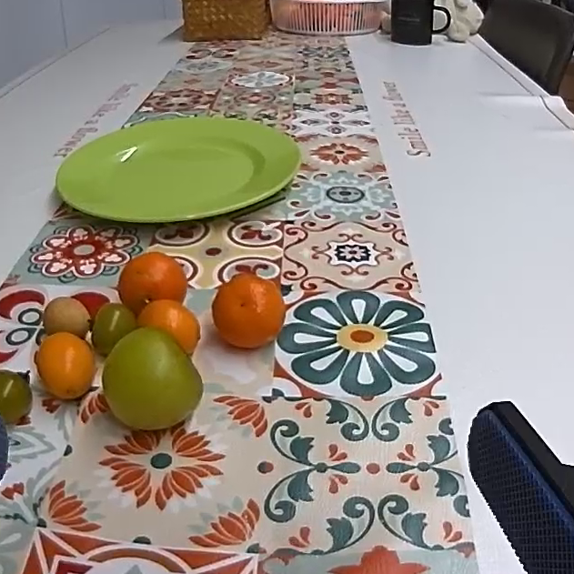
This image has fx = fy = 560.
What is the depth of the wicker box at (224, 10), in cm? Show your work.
Physical size ≈ 16.8 cm
Edge pixels: (182, 12), (268, 9)
Size in pixels = √((268 - 182)² + (12 - 9)²) = 86 px
Distance from the camera = focal length · physical size / size in pixels = 560 · 16.8 / 86 = 109.4 cm
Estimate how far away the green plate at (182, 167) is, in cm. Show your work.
Physical size ≈ 21.8 cm
Edge pixels: (55, 184), (299, 154)
Size in pixels = √((299 - 55)² + (184 - 154)²) = 246 px
Distance from the camera = focal length · physical size / size in pixels = 560 · 21.8 / 246 = 49.6 cm
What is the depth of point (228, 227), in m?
0.432
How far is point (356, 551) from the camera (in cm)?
20.1
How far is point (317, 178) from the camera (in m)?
0.497
